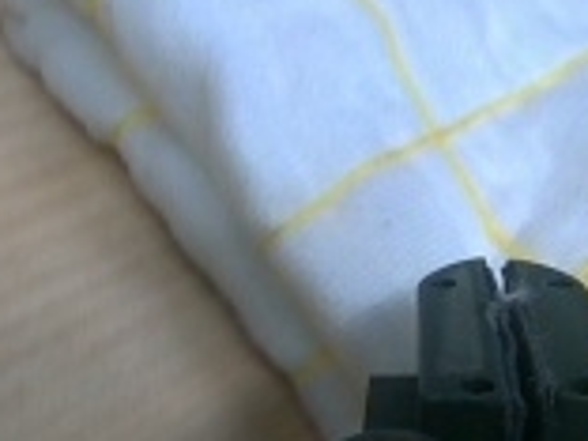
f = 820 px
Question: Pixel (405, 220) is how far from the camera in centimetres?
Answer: 10.8 cm

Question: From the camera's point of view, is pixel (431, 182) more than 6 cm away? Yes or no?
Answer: yes

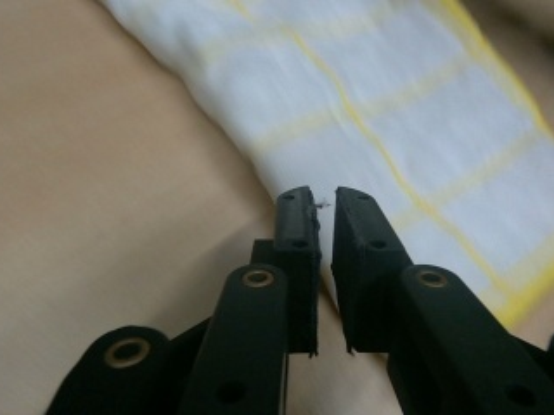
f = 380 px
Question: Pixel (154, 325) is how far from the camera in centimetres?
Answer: 10.5 cm

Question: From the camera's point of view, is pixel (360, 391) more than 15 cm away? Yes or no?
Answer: no

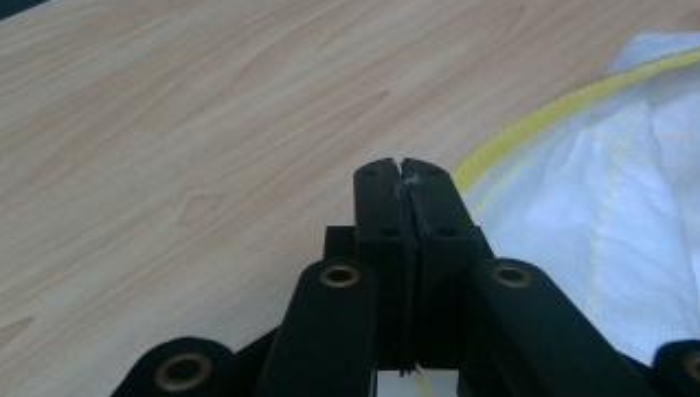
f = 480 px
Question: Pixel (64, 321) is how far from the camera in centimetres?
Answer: 17.7 cm

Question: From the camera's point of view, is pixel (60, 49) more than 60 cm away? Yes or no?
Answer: no

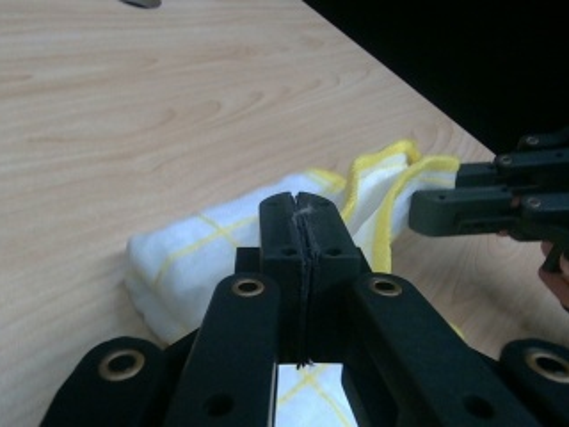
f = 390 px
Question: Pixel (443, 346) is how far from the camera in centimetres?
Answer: 6.0 cm

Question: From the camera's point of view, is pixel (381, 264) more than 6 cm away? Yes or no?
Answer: yes

